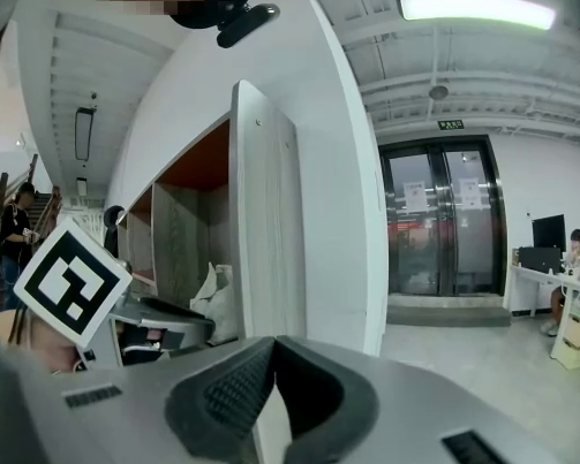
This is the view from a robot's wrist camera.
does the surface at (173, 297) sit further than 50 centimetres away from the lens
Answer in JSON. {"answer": false}
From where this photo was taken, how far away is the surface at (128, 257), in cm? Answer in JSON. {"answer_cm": 42.4}
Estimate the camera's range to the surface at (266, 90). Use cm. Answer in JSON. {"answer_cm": 31.8}
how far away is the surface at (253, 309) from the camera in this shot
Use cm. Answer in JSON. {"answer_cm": 15.2}
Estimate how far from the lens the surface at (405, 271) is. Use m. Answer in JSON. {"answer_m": 2.360}
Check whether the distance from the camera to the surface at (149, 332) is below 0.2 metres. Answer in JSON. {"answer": true}
